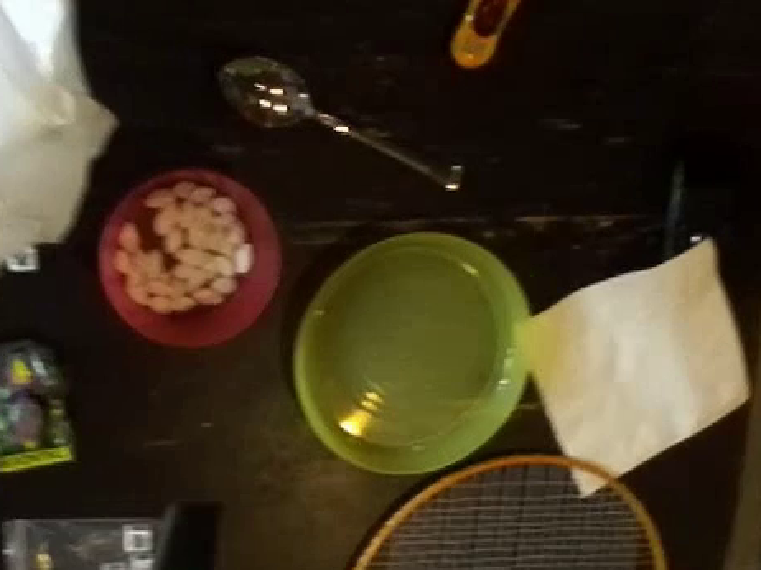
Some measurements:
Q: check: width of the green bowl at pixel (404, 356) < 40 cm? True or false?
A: True.
